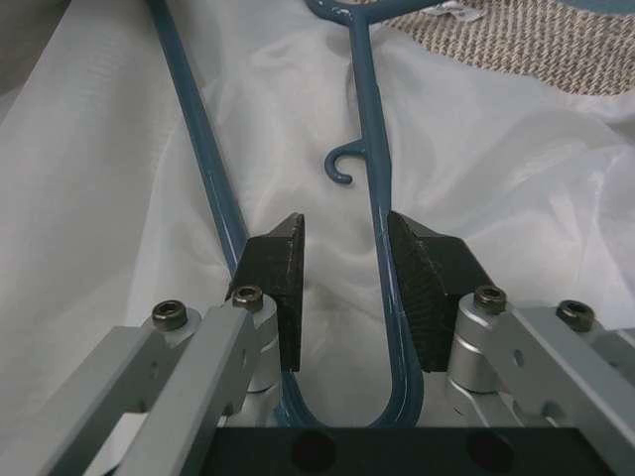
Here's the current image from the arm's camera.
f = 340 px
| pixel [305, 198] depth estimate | 0.169 meters |
